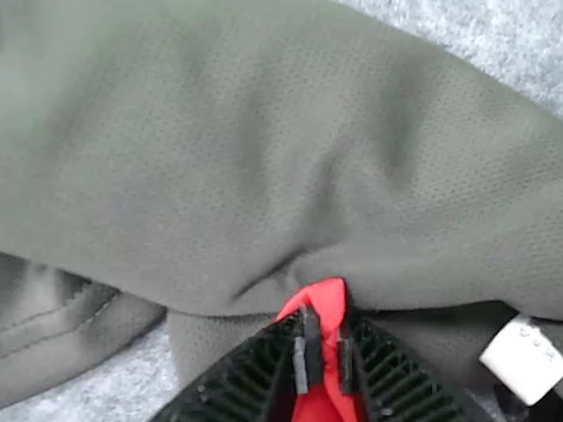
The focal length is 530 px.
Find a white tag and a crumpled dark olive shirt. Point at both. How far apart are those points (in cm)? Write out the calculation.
White tag: at (523, 358), depth ≈ 13.7 cm
Crumpled dark olive shirt: at (339, 147), depth ≈ 13.2 cm
Gap in the image plane ≈ 7.1 cm
Depth gap = 13.7 − 13.2 = 0.5 cm
Total distance = √(gap in the image plane² + depth gap²) = √(7.1² + 0.5²) = 7.1 cm
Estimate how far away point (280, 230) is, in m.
0.136
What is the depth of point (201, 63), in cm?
13.2
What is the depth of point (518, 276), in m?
0.126
